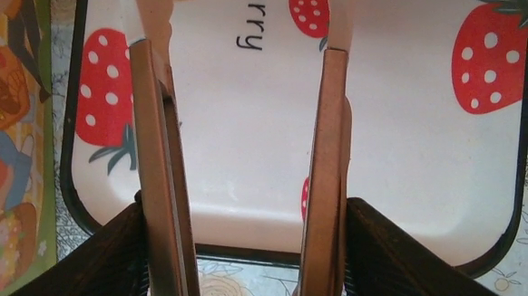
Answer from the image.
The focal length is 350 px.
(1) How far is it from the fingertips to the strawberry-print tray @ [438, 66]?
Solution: About 6.9 in.
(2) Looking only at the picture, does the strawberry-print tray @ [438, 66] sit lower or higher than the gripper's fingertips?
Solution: Higher.
